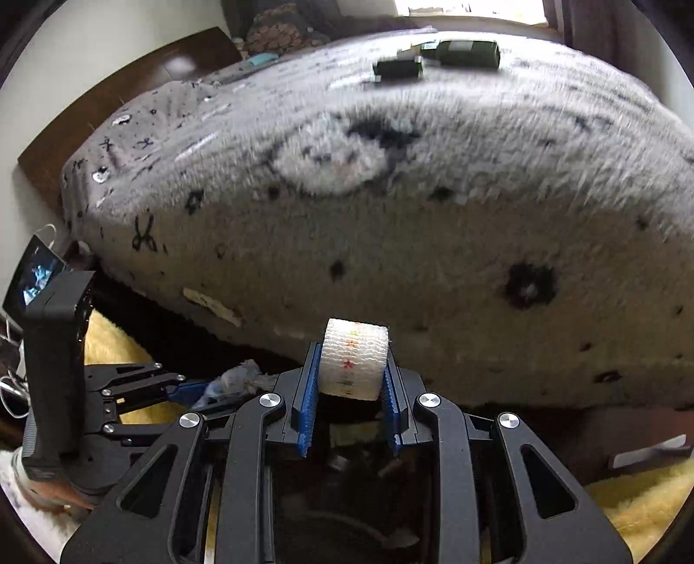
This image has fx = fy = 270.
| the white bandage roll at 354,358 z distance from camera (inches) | 4.0 |
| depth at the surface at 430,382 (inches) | 7.8 |
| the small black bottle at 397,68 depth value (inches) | 8.4 |
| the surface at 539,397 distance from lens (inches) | 6.3 |
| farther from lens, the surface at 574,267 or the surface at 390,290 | surface at 390,290 |
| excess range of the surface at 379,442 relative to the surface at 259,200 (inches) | 10.4 |
